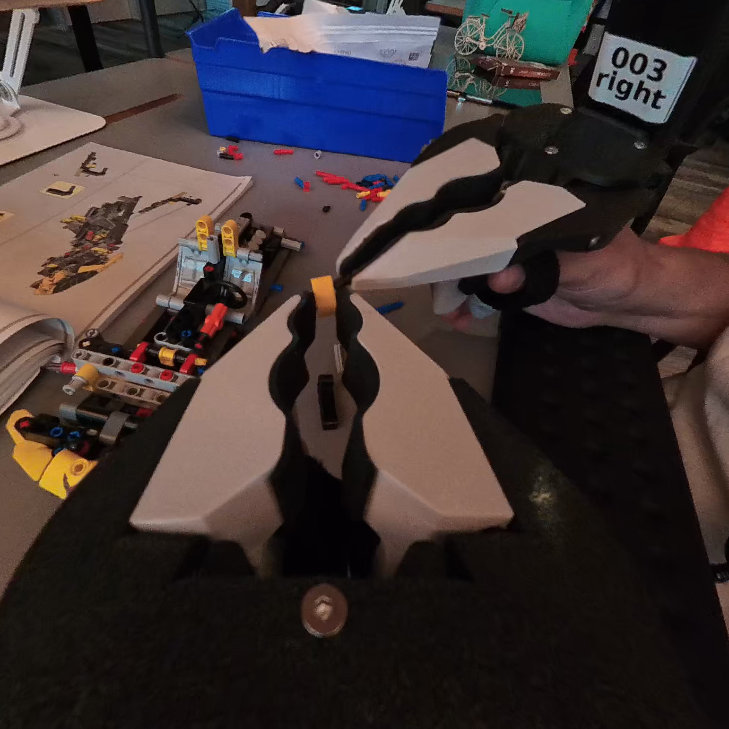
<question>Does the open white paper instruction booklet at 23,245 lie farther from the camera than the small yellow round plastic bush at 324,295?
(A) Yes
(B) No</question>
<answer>A</answer>
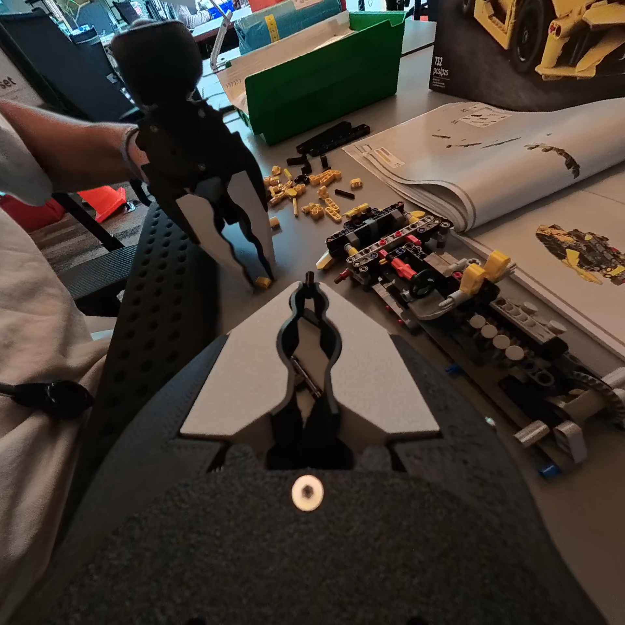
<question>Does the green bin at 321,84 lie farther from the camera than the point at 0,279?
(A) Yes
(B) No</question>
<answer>A</answer>
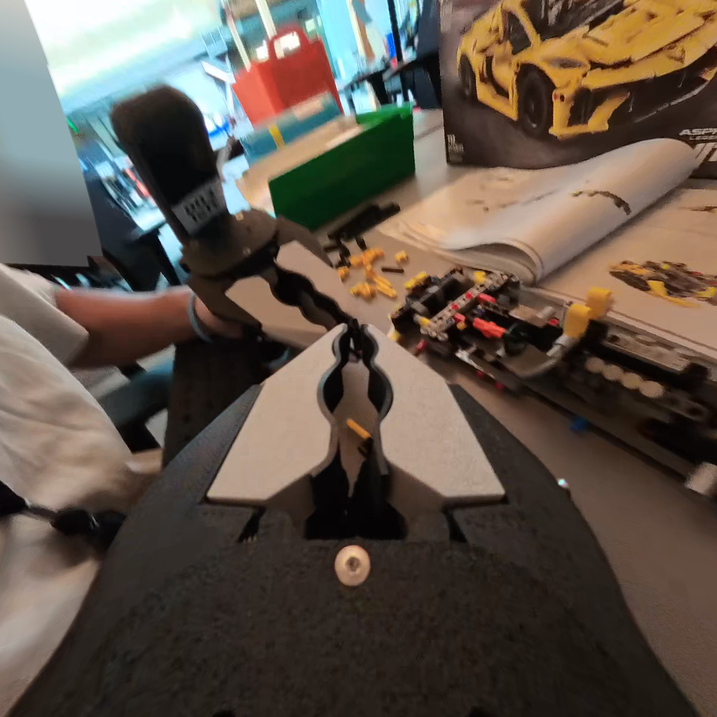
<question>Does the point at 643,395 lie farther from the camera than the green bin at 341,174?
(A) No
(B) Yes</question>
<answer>A</answer>
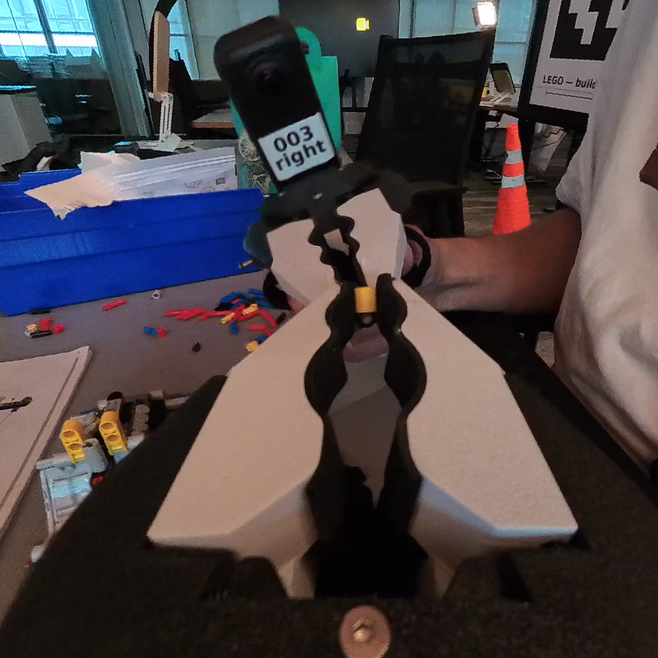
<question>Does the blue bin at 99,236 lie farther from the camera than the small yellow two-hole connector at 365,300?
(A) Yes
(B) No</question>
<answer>A</answer>
